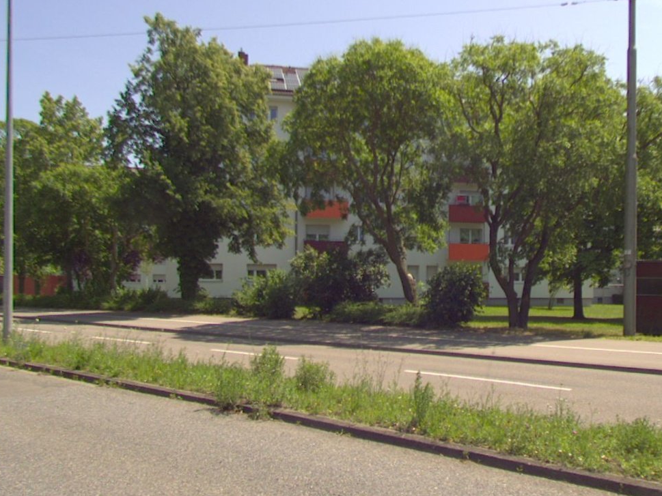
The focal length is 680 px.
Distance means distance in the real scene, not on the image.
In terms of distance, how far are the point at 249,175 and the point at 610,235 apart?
1756 centimetres

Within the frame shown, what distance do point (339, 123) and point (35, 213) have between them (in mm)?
22131

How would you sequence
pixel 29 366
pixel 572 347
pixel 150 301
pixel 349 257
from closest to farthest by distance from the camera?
pixel 29 366 → pixel 572 347 → pixel 349 257 → pixel 150 301

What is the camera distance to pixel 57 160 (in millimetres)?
38926

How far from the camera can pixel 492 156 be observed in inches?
811

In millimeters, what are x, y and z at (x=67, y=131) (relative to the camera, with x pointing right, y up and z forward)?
(-14966, 6488, 41094)

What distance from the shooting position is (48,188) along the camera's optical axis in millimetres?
40104

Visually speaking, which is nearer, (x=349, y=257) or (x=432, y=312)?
(x=432, y=312)

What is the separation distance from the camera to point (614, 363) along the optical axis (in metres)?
10.8

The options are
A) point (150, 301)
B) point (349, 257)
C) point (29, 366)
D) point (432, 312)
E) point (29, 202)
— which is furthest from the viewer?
point (29, 202)

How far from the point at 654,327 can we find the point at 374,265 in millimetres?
12909

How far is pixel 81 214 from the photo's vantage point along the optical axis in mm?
46172

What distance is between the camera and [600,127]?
60.3 feet

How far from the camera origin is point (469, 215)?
48.5 metres

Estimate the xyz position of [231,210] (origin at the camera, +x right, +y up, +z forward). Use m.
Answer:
(-4.56, 1.68, 32.60)

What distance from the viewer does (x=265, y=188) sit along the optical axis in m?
33.7

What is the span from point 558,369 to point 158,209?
2614 cm

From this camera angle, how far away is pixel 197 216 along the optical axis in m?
32.8

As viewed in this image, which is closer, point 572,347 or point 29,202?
point 572,347

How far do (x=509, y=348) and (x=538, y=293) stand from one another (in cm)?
3806

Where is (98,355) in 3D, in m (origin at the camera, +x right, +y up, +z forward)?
(-3.43, -1.57, 10.47)

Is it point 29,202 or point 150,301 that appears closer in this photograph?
point 150,301

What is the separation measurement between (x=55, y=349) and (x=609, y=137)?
14508mm
